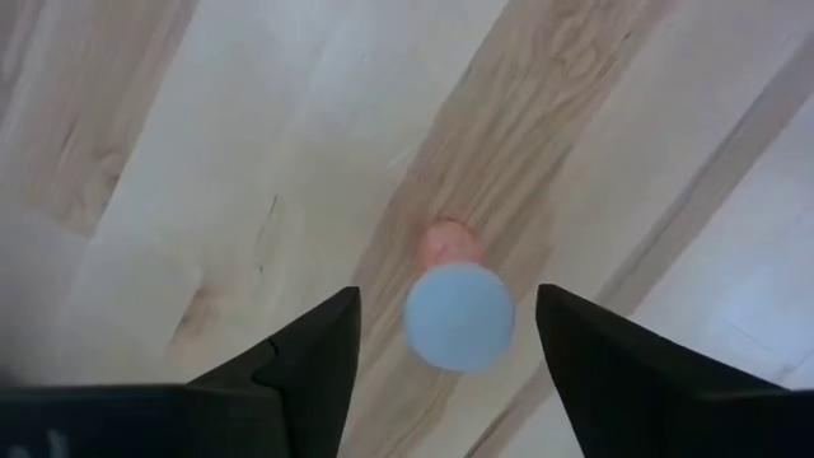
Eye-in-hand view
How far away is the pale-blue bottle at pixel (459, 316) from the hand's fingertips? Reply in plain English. The gap is 0.5 inches.
